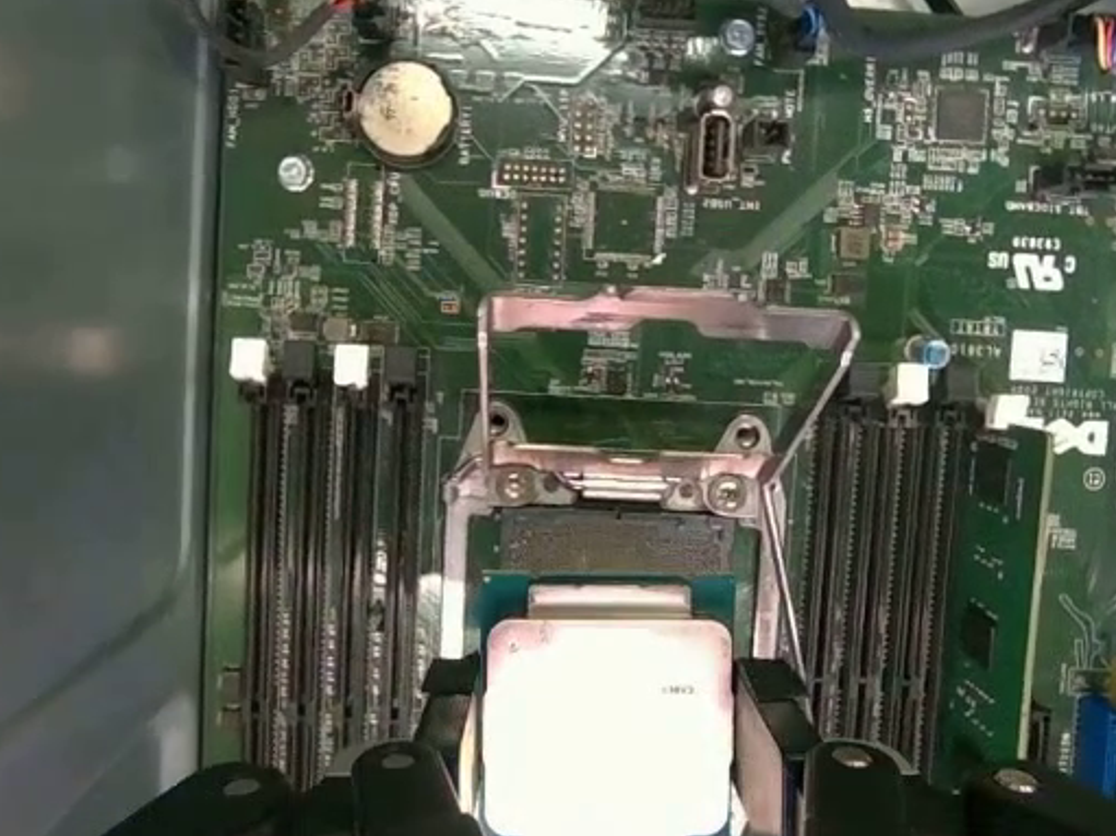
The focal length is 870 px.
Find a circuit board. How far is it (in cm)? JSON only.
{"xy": [1001, 208], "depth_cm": 19.5}
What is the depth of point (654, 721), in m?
0.14
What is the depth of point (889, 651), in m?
0.20
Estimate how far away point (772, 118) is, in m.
0.18
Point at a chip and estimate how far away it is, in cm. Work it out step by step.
Location: (962, 108)
Edge pixels: (962, 88), (962, 142)
Apparent size = 142 - 88 = 54 px
Physical size ~ 1.2 cm
Distance from the camera = focal length * physical size / apparent size = 870 * 1.2 / 54 = 19.3 cm
